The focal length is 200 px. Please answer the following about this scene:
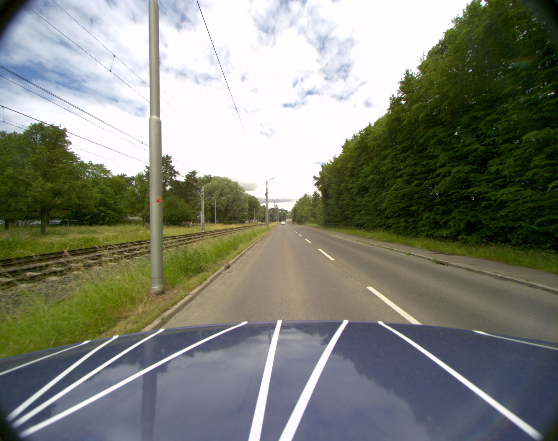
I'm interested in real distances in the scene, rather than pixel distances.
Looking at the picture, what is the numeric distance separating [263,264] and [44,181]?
2168 centimetres

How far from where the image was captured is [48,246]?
12.9 m

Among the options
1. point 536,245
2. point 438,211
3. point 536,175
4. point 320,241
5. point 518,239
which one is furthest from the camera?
point 320,241

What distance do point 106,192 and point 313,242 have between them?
137 ft

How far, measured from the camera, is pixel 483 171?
984cm

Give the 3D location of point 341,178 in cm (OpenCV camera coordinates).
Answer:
(866, -620, 2772)

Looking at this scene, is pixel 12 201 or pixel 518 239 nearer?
pixel 518 239

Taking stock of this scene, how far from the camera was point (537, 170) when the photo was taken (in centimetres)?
772

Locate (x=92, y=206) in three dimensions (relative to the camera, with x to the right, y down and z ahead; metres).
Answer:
(-20.90, -1.83, 21.77)

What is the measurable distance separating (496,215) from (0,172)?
3398 centimetres

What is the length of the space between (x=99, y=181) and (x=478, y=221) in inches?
2037

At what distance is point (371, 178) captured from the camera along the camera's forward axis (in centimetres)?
1790

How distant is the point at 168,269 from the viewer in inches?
207

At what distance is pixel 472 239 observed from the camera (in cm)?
1001

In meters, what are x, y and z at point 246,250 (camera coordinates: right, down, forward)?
(-1.88, 1.54, 11.07)

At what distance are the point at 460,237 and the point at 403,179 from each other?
586cm

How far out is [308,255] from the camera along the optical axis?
30.3 feet

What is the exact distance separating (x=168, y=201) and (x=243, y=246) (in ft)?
121

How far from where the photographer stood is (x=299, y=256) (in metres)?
8.97

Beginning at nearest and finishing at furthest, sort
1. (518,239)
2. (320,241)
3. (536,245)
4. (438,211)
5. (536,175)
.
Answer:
1. (536,175)
2. (536,245)
3. (518,239)
4. (438,211)
5. (320,241)

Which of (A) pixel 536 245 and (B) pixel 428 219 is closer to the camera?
(A) pixel 536 245

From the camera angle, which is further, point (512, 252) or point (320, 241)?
point (320, 241)

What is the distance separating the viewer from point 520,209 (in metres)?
7.89
